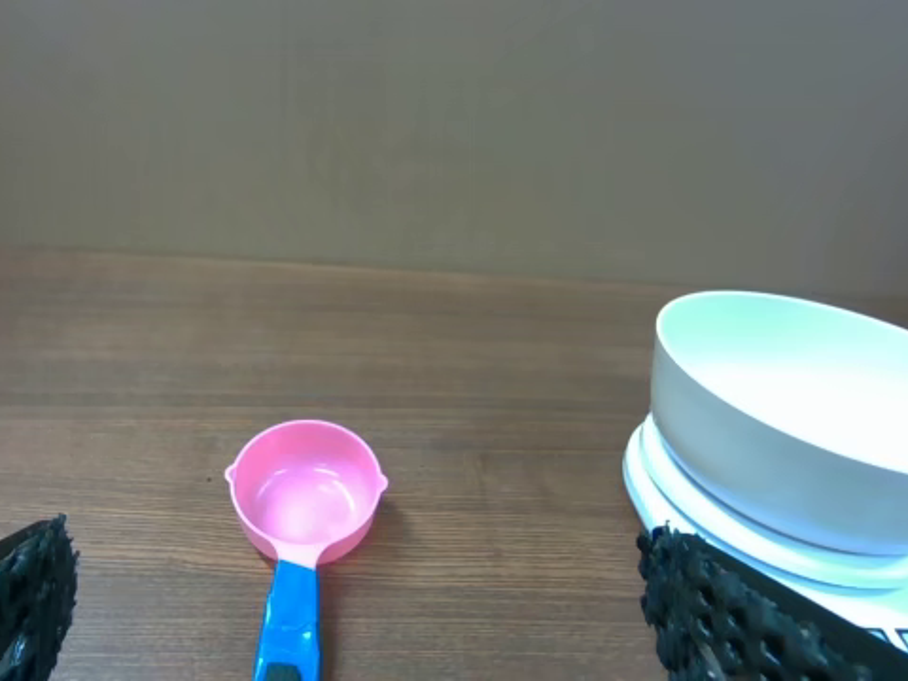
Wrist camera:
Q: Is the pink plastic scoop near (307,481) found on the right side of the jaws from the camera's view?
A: No
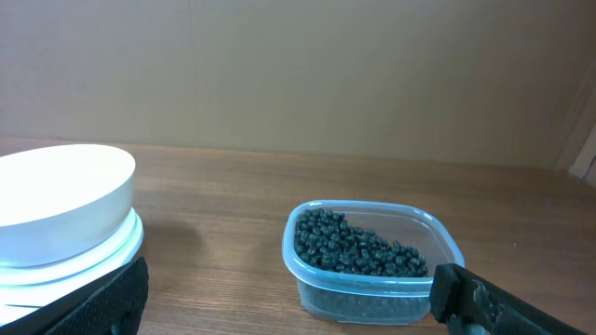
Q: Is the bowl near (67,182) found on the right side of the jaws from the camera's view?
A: No
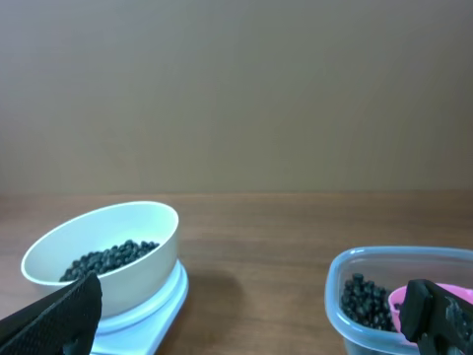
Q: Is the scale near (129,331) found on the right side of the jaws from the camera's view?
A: No
